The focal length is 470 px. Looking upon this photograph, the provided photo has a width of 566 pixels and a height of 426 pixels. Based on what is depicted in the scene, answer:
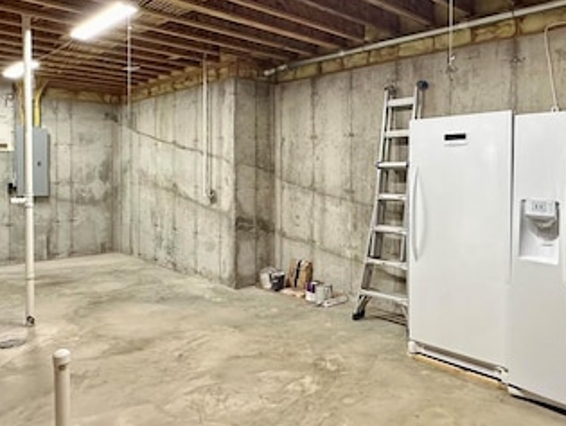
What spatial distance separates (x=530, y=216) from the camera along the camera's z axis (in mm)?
2832

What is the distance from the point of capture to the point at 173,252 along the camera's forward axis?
7.84 meters

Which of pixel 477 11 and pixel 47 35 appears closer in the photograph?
pixel 477 11

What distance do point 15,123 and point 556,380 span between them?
881 centimetres

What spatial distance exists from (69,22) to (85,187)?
15.8 ft

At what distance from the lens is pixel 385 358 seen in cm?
376

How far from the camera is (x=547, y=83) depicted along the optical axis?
3461 millimetres

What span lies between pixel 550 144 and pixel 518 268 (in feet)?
2.73

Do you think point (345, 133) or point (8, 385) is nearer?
point (8, 385)

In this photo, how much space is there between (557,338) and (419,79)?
110 inches

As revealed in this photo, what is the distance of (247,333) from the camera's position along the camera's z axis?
455 cm

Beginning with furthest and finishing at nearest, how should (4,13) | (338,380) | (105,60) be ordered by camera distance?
(105,60)
(4,13)
(338,380)

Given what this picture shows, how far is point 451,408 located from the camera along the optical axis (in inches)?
115

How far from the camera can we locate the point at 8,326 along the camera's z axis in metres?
5.19

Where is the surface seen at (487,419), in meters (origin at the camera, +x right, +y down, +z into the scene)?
(1.27, 1.26, 2.76)

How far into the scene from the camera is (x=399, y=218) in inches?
186

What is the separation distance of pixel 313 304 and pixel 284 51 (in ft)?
10.0

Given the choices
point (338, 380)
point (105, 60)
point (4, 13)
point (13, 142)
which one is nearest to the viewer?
point (338, 380)

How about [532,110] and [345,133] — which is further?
[345,133]

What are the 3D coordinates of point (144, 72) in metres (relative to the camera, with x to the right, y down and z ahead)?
(-2.08, -2.23, 7.60)

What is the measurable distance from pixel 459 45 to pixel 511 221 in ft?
6.43

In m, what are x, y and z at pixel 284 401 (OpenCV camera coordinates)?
(0.05, 1.22, 3.17)

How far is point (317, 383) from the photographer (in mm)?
3391
